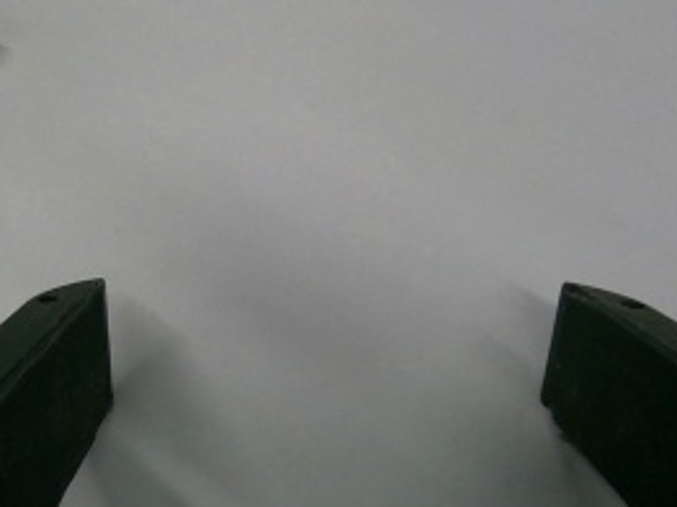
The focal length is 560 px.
[INFO] distance from camera to the spot at <577, 75> (m): 0.149
[INFO] measured depth of the spot at <99, 52> (m): 0.140
[INFO] the spot at <245, 330> ↔ the spot at <577, 75> distance (m): 0.107
[INFO] the spot at <649, 150> distance from lens (m): 0.138
